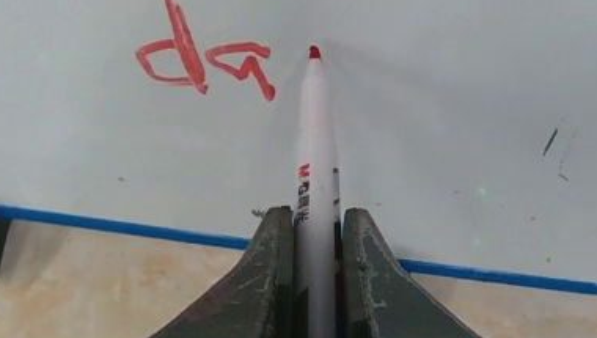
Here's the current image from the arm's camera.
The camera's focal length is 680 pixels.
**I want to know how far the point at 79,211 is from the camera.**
About 9.7 in.

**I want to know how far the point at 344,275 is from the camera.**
About 4.0 in.

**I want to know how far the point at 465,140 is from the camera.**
About 8.1 in.

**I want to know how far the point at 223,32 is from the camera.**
About 7.5 in.

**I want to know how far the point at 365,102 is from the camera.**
About 7.9 in.

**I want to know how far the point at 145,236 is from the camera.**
About 10.7 in.

